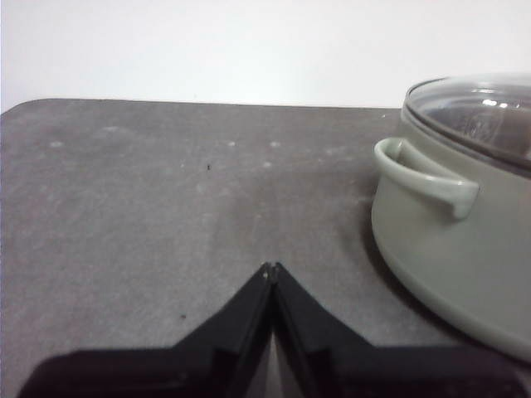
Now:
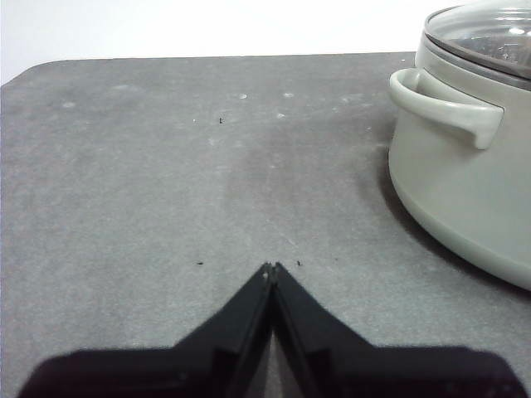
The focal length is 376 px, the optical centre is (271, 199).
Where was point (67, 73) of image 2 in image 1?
[57, 111]
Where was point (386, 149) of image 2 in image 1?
[368, 204]
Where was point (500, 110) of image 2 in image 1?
[476, 186]
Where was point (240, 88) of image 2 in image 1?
[228, 135]
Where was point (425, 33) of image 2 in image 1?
[406, 105]
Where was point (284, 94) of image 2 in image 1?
[271, 144]
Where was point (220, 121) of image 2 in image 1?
[208, 167]
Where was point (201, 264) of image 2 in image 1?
[184, 317]
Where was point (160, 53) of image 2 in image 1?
[151, 96]
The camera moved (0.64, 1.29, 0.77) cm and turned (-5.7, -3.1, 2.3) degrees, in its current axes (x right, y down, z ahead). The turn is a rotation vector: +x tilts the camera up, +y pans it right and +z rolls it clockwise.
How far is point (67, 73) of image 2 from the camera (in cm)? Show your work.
Match in image 1: (57, 111)
Lens distortion: small
Corrected for the turn = (57, 111) rotated by (5.7, 3.1, -2.3) degrees = (74, 82)
Parallax in y = 82 - 73 = 9 px, too small to triangulate
Estimated depth: about 62.9 cm
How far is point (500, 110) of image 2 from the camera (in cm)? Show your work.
Match in image 1: (476, 186)
Lens distortion: small
Corrected for the turn = (476, 186) rotated by (5.7, 3.1, -2.3) degrees = (504, 138)
Parallax in y = 138 - 110 = 28 px
Pixels from centre = 138 - 199 = -61 px
Depth = (focal length * move down - pixels from centre * move ahead) / parallax = (376 * 1.29 - (-61) * 0.77) / 28 = (485.04 - (-46.97)) / 28 = 532.01 / 28 = 19.0 cm
